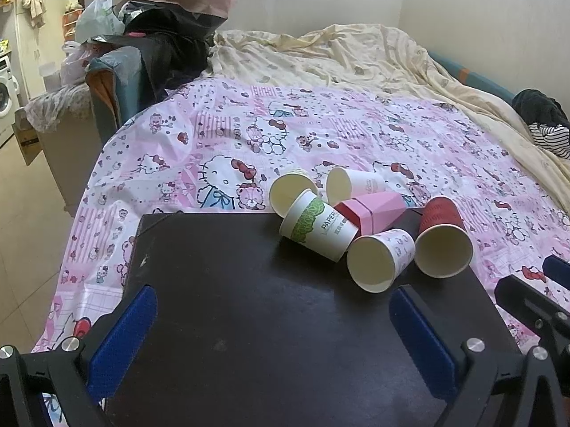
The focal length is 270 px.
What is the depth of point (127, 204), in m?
0.384
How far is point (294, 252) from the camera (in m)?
0.351
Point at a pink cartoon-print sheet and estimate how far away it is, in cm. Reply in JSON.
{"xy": [210, 150], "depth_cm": 52.0}
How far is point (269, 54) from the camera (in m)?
1.206
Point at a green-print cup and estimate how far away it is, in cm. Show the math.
Pixel: (316, 226)
Endpoints: (289, 208), (348, 246)
Size in the image = √((348 − 289)² + (246 − 208)²) = 70 px
Real size ≈ 8.4 cm
Distance from the camera = focal length × real size / size in the image = 270 × 8.4 / 70 = 32.4 cm
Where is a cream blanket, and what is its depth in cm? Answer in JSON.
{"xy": [377, 58], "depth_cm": 128.8}
